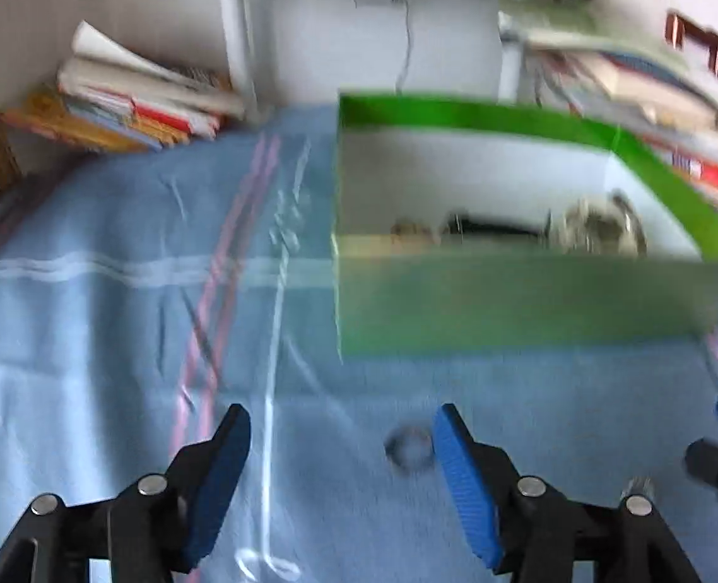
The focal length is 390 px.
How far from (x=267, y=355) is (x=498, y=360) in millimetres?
121

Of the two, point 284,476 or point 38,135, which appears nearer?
point 284,476

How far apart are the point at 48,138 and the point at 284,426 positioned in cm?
49.4

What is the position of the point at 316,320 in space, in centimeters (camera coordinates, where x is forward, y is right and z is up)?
(21.4, -2.4, -1.6)

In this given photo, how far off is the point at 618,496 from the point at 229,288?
248mm

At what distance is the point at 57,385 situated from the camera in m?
0.17

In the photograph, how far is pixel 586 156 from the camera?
1.025 feet

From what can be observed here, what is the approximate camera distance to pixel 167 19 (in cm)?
38.9

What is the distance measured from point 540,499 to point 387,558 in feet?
0.29

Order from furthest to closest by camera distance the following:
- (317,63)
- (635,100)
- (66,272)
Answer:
(317,63) → (635,100) → (66,272)

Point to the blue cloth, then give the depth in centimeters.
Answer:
(100, 301), 21.7 centimeters

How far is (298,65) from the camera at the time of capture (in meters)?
0.47

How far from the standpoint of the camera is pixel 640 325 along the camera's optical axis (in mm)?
183

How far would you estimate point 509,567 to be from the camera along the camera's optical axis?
0.194ft

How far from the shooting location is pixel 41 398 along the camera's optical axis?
6.56 inches

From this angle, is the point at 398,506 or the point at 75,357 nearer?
the point at 398,506

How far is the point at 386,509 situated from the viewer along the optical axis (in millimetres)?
142

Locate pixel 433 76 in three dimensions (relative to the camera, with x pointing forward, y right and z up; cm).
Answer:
(49.2, 11.0, 31.0)
